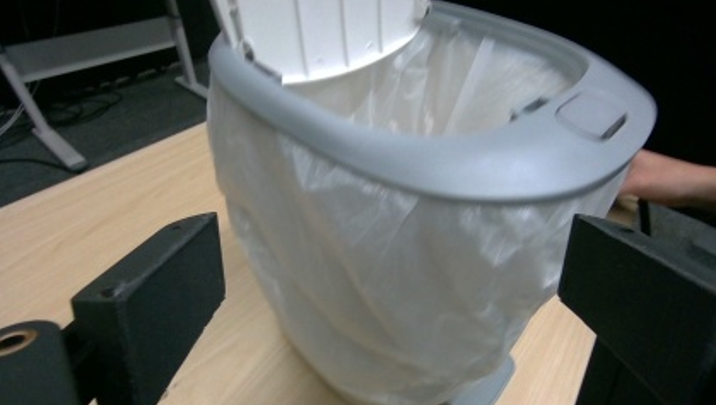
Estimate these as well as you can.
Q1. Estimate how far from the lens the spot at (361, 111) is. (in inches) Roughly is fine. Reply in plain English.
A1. It's about 11 in away.

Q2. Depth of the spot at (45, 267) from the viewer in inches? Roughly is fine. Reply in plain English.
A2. It's about 15 in away.

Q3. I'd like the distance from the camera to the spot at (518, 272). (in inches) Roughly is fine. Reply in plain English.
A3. Estimated at 5 in.

